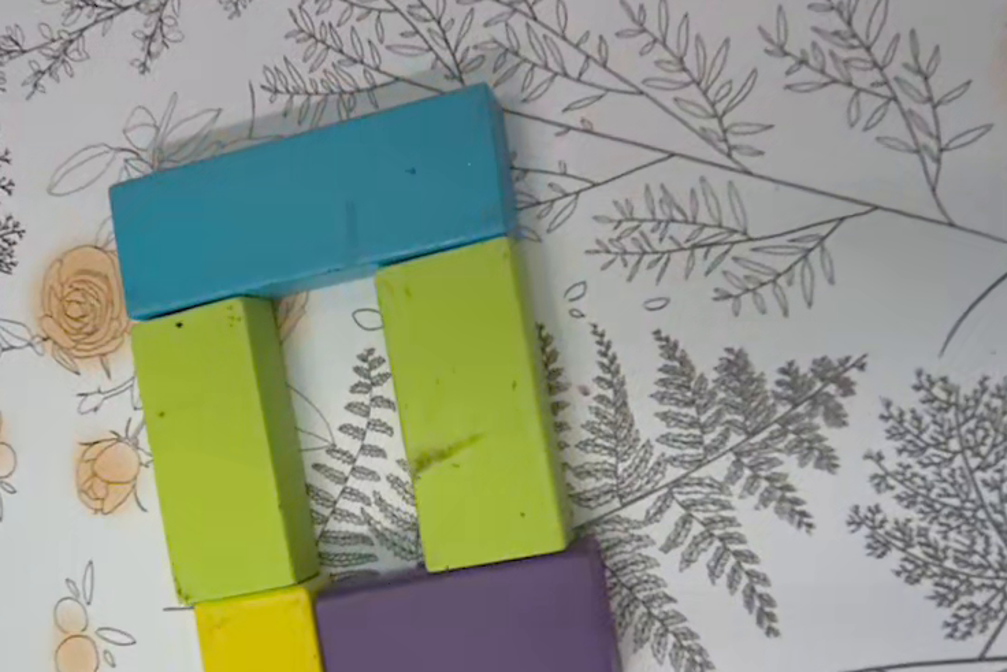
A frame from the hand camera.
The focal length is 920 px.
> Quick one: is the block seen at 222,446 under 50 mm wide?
yep
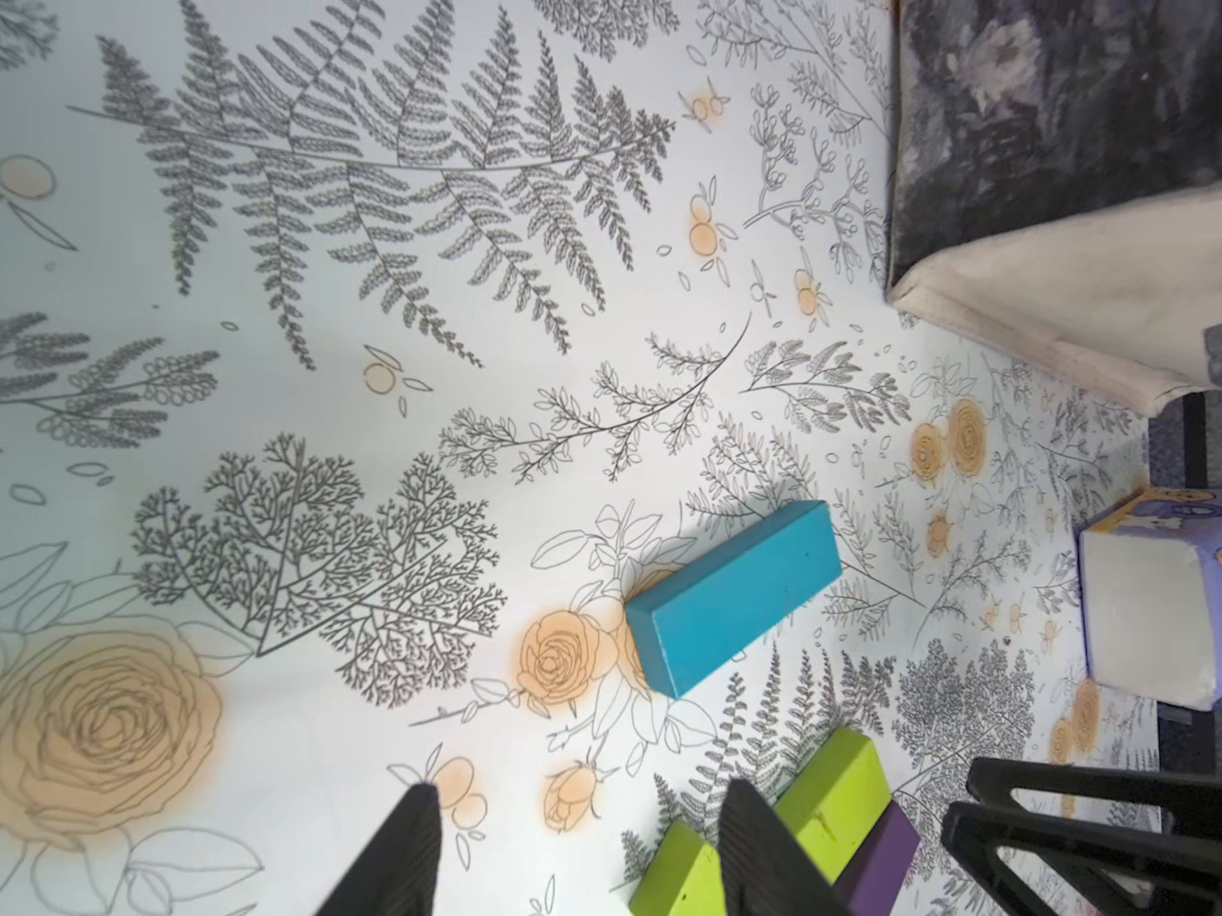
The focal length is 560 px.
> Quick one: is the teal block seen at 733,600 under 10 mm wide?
nope
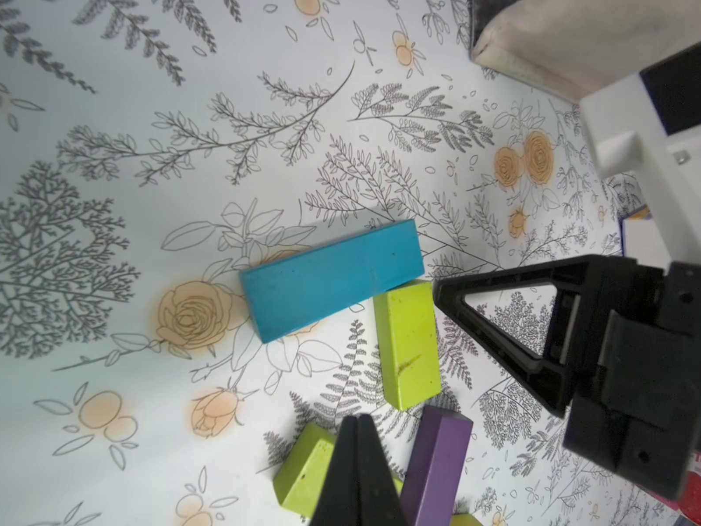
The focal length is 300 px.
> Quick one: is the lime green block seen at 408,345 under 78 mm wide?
yep
